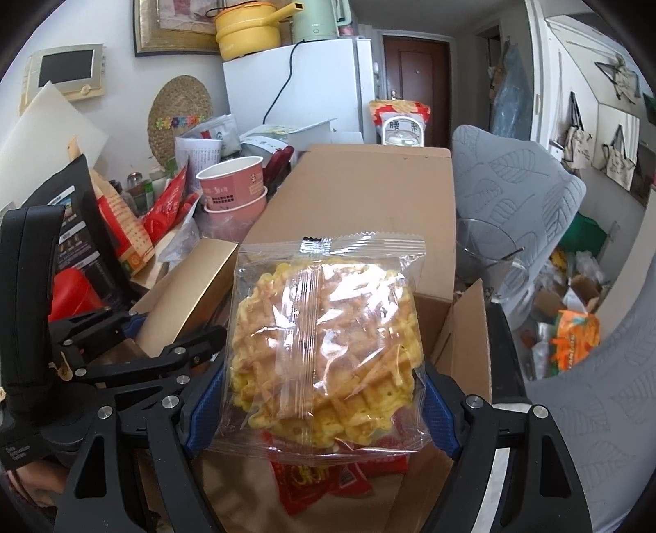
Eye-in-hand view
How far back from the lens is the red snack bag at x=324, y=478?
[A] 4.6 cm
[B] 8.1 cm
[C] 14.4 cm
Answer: C
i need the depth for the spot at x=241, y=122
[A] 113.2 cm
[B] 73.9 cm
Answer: B
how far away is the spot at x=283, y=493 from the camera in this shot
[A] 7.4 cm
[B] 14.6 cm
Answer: B
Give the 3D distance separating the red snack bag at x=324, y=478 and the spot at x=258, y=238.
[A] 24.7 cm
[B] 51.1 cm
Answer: A
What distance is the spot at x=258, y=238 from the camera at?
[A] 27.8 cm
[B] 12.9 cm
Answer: A
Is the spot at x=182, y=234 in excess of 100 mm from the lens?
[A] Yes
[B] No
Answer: A
